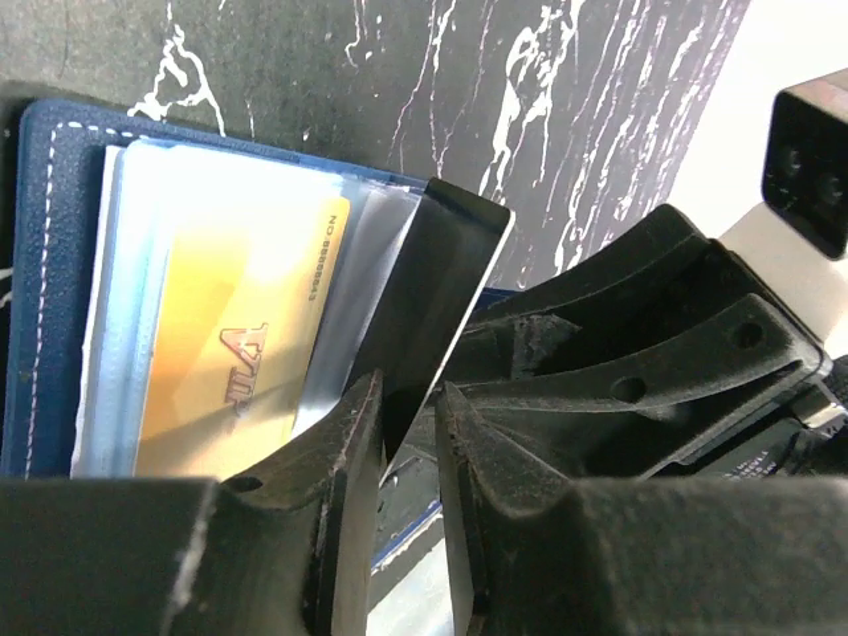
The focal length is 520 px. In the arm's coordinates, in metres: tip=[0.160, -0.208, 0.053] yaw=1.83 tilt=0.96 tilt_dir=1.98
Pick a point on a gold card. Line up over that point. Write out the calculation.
Gold card: at (248, 270)
Spot straight below the gripper: (407, 387)
Offset right in the picture ≈ -0.018 m
Offset up in the picture ≈ 0.037 m
Picture right, in the arm's axes = (cos(yaw), sin(yaw)) = (cos(1.83), sin(1.83)) = (-0.256, 0.967)
Picture up, in the arm's axes = (-sin(yaw), cos(yaw)) = (-0.967, -0.256)
Move = offset right × picture right + offset up × picture up = -0.018 × (-0.256, 0.967) + 0.037 × (-0.967, -0.256) = (-0.031, -0.027) m
Goal = tip + move = (0.160, -0.208) + (-0.031, -0.027) = (0.129, -0.235) m
Length of the move = √((-0.031)² + (-0.027)²) = 0.041 m
Lined up before moving (within 0.02 m)? 0.041 ≥ 0.02, so no
